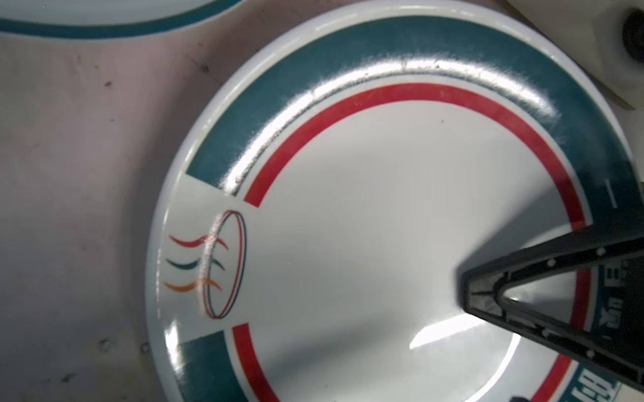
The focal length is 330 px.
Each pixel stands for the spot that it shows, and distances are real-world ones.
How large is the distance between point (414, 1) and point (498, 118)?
0.184 feet

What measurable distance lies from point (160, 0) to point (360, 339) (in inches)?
5.26

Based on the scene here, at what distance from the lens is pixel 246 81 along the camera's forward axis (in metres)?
0.103

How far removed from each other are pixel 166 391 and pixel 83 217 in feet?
0.180

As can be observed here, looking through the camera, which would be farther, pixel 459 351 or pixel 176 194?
pixel 459 351

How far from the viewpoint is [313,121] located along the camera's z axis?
0.387 ft

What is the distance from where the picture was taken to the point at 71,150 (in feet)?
0.356

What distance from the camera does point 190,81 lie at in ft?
0.406

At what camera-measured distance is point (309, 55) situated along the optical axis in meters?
0.107

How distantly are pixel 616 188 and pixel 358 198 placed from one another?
0.116 meters

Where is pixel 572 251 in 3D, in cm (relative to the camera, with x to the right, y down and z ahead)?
(9.7, 1.8, 11.6)

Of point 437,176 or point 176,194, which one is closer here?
point 176,194

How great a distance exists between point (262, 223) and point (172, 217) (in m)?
0.028

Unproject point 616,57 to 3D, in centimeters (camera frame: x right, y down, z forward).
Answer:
(10.1, -4.6, 10.4)

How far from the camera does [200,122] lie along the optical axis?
0.101 metres

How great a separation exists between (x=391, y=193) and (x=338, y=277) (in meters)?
0.037

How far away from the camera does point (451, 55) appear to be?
0.117 m

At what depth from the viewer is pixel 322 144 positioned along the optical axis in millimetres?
122

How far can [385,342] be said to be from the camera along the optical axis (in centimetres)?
13.1

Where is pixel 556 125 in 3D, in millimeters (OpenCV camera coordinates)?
(99, -30, 129)

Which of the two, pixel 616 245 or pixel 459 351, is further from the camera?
pixel 459 351
